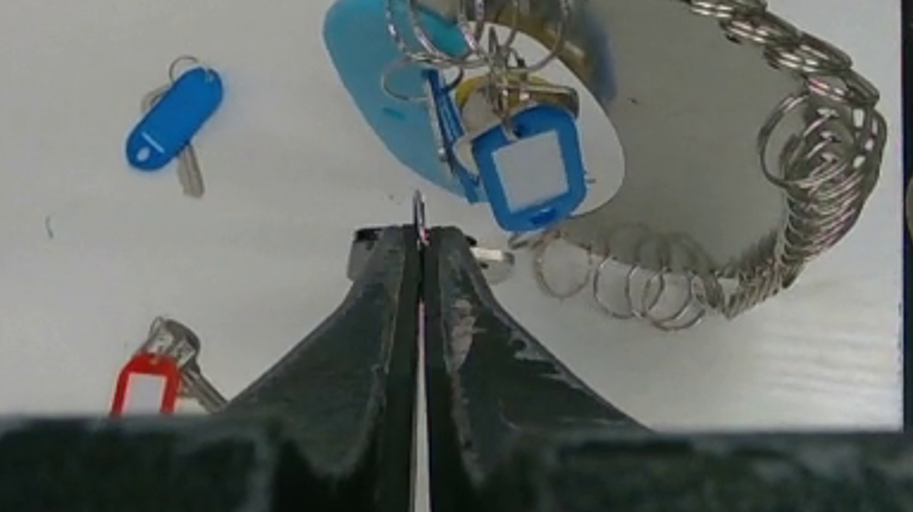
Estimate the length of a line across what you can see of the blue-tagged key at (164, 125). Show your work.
Physical size ~ 4.8 cm
Endpoints: (132, 166), (209, 69)
Size in the image = sqrt((209 - 132)**2 + (166 - 69)**2) = 124 px
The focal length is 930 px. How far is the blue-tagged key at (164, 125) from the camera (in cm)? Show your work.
Depth = focal length * physical size / size in the image = 930 * 4.8 / 124 = 36.0 cm
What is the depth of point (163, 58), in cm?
38.3
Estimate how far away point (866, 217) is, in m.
0.303
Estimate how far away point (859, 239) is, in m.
0.300
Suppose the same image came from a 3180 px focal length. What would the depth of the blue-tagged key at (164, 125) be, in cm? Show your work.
Depth = focal length * physical size / size in the image = 3180 * 4.8 / 124 = 123.1 cm
